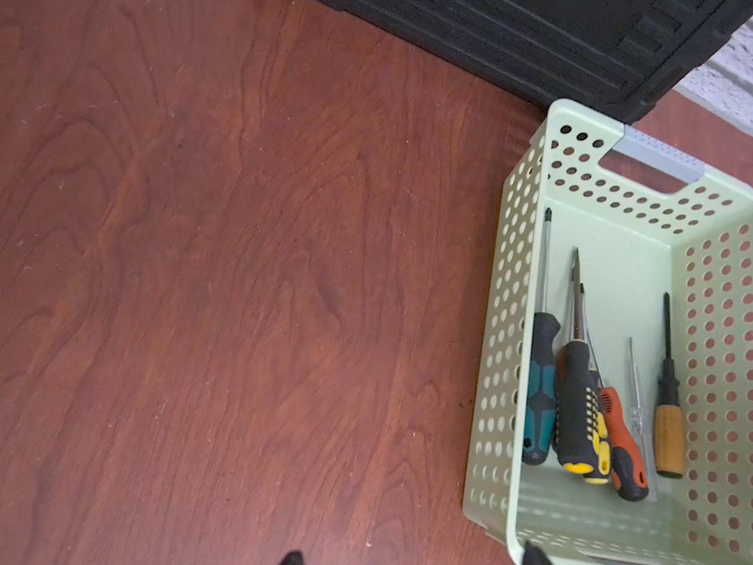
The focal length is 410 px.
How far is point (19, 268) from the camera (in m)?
0.250
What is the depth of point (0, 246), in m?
0.250
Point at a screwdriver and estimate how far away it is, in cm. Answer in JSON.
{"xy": [667, 414], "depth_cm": 35.4}
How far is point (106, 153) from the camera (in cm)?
27.9
